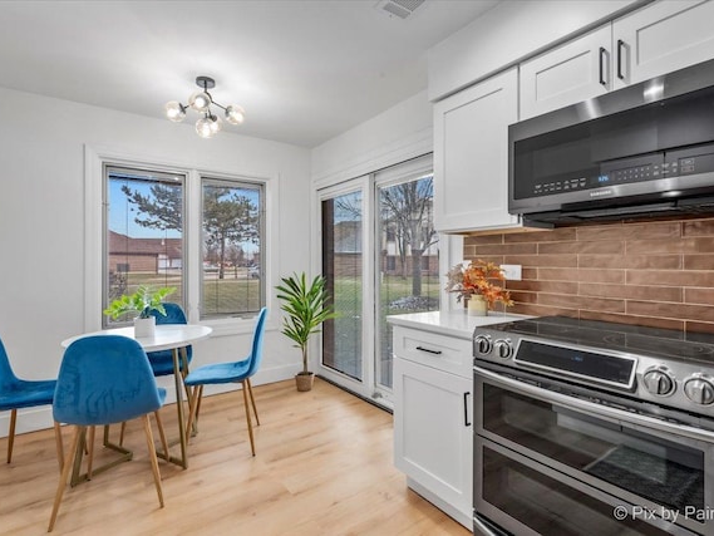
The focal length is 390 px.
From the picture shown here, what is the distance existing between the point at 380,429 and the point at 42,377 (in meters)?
2.64

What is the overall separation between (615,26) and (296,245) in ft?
10.9

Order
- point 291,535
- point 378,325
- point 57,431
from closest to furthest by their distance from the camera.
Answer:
1. point 291,535
2. point 57,431
3. point 378,325

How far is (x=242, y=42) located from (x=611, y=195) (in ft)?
6.87

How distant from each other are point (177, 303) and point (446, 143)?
2866 mm

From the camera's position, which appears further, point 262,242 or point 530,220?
point 262,242

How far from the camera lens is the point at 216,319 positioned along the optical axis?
12.7ft

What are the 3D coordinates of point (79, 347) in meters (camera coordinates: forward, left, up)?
(1.81, 1.29, -0.37)

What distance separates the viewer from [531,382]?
147 cm

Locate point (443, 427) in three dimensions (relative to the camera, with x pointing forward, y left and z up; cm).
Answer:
(187, -42, -77)

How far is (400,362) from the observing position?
7.03ft

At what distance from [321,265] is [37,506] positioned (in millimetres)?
2928

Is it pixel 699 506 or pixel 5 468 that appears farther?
pixel 5 468

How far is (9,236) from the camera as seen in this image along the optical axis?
2.89 m

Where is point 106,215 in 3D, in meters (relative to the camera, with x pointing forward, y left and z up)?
(3.36, 2.17, 0.45)

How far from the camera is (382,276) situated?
3.52 metres

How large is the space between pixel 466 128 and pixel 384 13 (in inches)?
28.7

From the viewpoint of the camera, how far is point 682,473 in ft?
3.67

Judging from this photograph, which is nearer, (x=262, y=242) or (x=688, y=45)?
(x=688, y=45)

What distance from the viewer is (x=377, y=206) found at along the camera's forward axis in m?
3.55

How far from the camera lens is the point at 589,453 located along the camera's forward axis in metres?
1.32

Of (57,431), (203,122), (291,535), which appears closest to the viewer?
(291,535)

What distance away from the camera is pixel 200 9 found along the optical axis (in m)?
1.98
